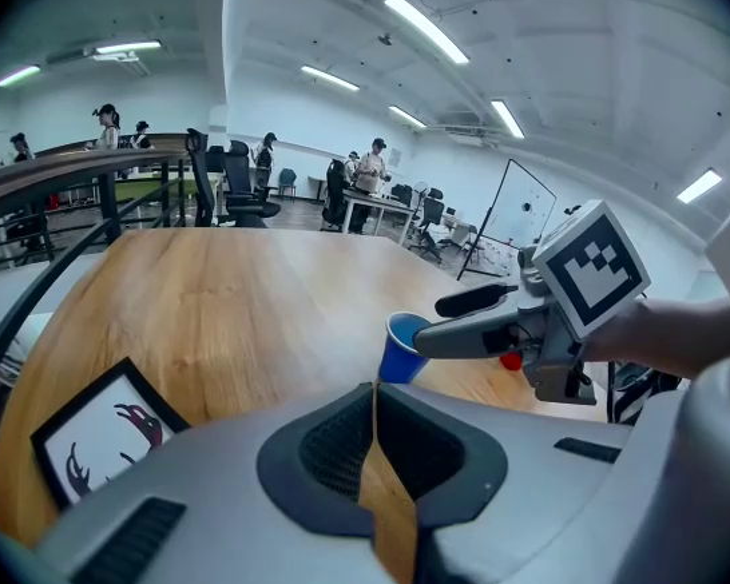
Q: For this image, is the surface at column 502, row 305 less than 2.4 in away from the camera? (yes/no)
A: no
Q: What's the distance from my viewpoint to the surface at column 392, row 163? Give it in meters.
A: 5.70 m
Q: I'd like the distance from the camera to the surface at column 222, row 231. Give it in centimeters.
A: 53 cm
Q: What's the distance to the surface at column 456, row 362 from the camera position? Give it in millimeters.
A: 313 mm
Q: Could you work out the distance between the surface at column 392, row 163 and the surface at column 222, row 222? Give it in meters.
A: 5.88 m
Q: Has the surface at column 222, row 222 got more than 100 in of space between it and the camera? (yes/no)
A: no
